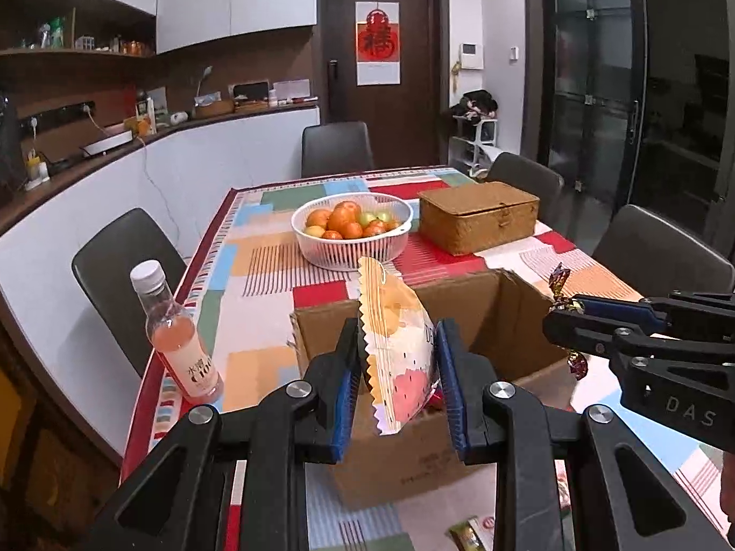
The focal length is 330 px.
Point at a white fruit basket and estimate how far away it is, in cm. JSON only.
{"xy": [350, 228], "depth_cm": 62.7}
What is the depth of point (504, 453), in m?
0.061
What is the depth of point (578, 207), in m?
1.745
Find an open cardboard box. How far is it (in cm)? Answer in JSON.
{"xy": [490, 304], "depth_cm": 36.9}
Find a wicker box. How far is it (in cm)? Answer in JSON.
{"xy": [476, 215], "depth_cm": 65.0}
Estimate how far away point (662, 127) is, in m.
1.326
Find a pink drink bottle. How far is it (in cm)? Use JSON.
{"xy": [175, 336], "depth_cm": 29.6}
